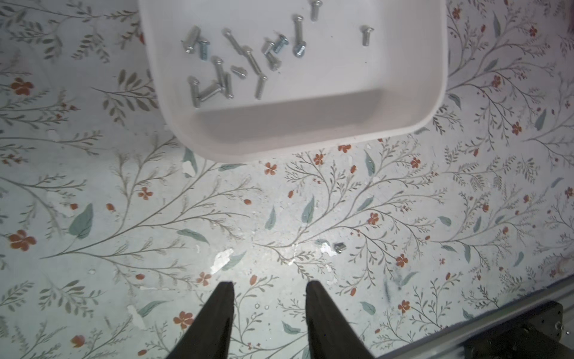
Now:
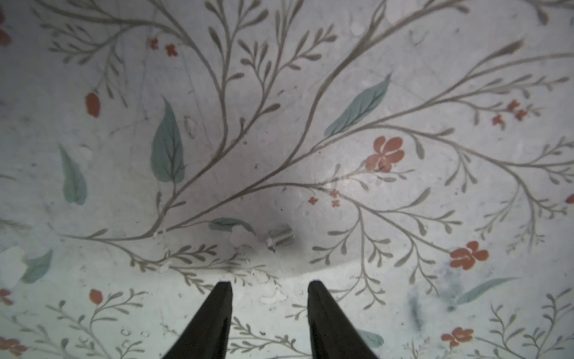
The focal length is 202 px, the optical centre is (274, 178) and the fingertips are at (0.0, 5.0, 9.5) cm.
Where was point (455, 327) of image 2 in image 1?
[402, 300]
